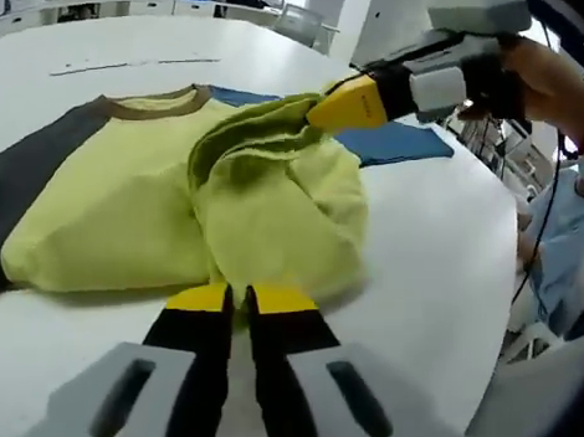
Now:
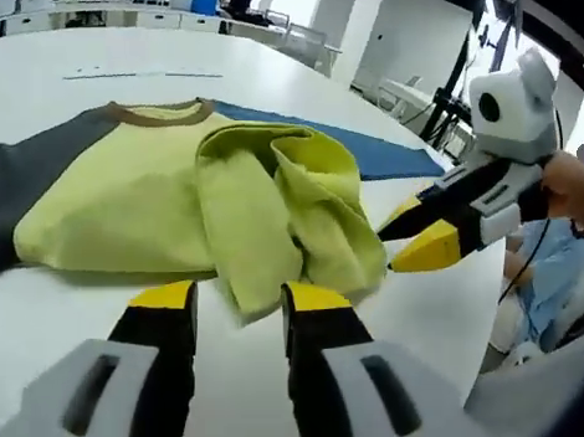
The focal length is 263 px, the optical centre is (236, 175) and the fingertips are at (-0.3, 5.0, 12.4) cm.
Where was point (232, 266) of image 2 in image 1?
[229, 274]
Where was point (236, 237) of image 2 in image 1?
[238, 242]
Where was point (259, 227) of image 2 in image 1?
[258, 228]
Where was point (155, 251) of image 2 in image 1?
[149, 263]
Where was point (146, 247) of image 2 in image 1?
[138, 259]
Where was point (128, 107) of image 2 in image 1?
[118, 100]
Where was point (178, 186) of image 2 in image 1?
[172, 186]
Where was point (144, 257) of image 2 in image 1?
[137, 271]
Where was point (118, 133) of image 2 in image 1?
[108, 129]
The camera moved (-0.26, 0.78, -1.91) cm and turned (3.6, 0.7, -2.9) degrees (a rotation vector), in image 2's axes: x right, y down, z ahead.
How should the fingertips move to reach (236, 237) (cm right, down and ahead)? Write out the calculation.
Same point in image 1: (238, 242)
Lens distortion: small
Corrected for the turn = (238, 242) rotated by (-3.6, -0.7, 2.9) degrees = (231, 260)
Shift in y = 260 - 237 = 23 px
Pixels from centre = 260 - 175 = 85 px
Depth = (focal length × move down - pixels from centre × move ahead) / shift = (263 × 0.78 - 85 × (-1.91)) / 23 = (205.14 - (-162.35)) / 23 = 367.49 / 23 = 16.0 cm
Right of the camera = (x - centre x) × depth / focal length = (236 - 236) × 16.0 / 263 = 0.0 cm
Down from the camera = (y - centre y) × depth / focal length = (237 - 175) × 16.0 / 263 = 3.8 cm
Offset = (right, down, depth) - fingertips = (0.0, 3.8, 16.0) - (-0.3, 5.0, 12.4) = (0.3, -1.2, 3.6) cm
Would closing now pinch that exact spot? no
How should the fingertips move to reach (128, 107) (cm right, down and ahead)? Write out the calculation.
Same point in image 1: (118, 100)
Lens distortion: too large to triangulate
Depth by eye ≈ 28.4 cm
Right of the camera ≈ -12.7 cm
Down from the camera ≈ -8.1 cm
Offset = (right, down, depth) - fingertips = (-12.7, -8.1, 28.4) - (-0.3, 5.0, 12.4) = (-12.4, -13.1, 16.0) cm
Would closing now pinch that exact spot? no
